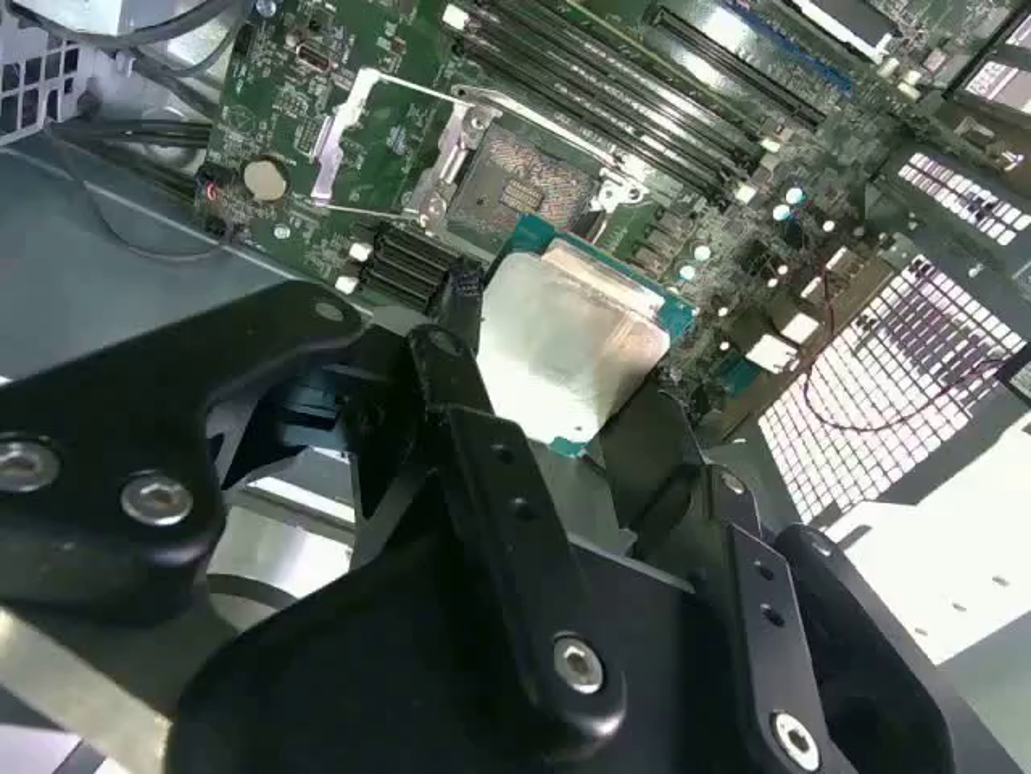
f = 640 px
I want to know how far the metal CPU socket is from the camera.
302 mm
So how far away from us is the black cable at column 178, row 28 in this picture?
224 mm
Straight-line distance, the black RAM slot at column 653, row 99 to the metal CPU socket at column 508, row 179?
74 mm
